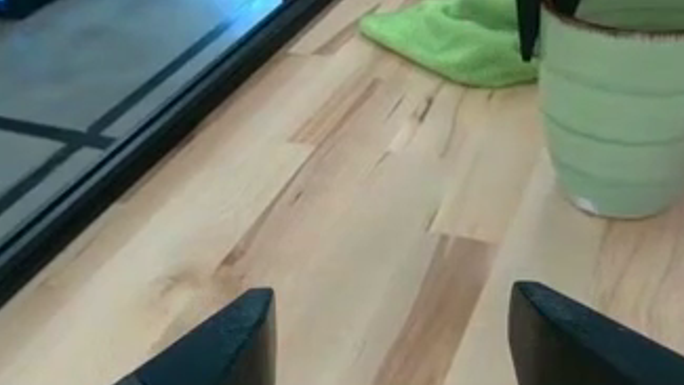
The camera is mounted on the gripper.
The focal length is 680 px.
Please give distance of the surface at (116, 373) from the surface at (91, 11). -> 3164 mm.
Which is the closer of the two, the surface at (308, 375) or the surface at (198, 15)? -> The surface at (308, 375).
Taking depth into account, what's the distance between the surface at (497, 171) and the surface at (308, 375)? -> 167 mm.
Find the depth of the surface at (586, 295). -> 305 mm.
